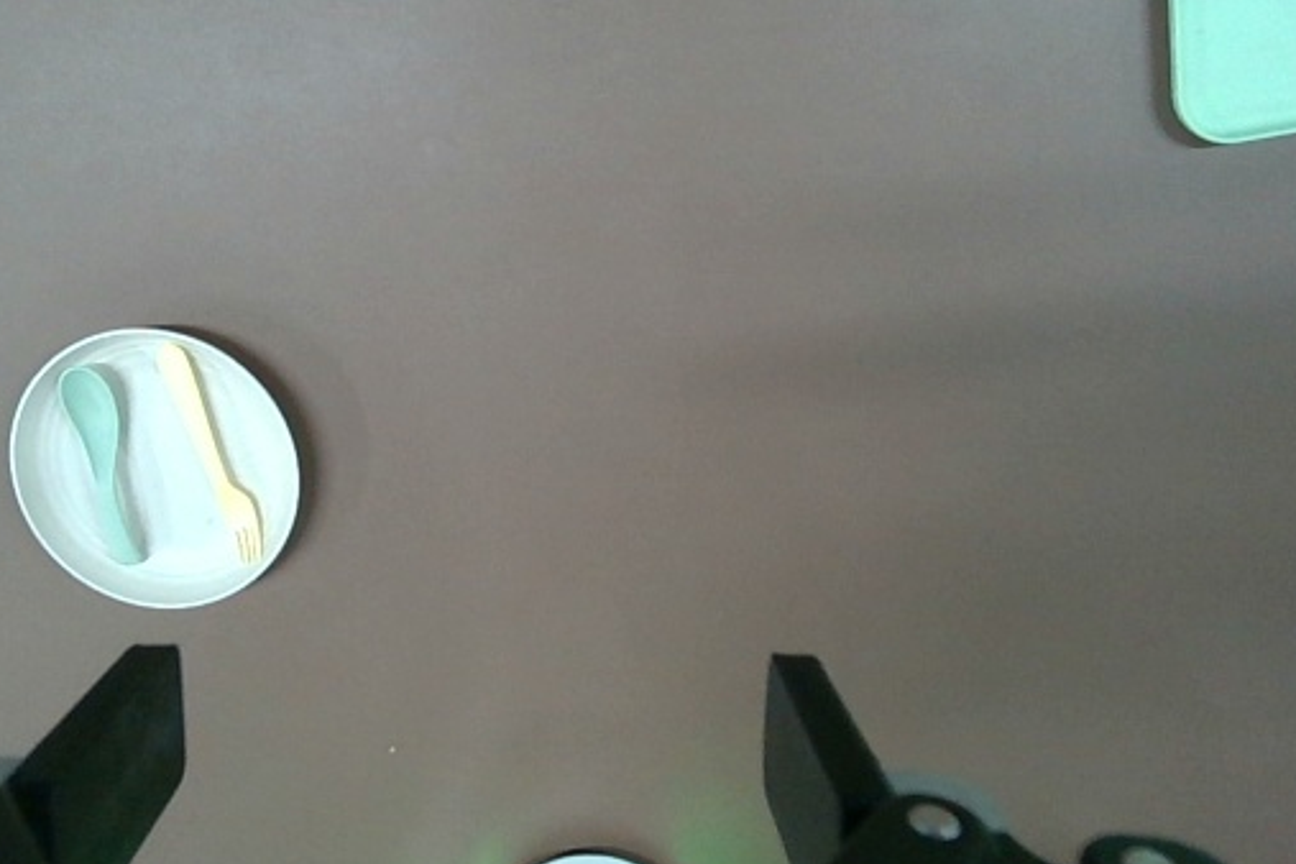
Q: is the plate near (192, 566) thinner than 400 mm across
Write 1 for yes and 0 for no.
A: 1
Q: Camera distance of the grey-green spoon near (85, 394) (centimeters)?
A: 66.9 cm
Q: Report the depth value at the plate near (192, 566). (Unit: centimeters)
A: 69.8 cm
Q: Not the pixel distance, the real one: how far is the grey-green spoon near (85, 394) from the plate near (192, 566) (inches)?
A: 5.5 in
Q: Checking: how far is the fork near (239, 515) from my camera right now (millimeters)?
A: 684 mm
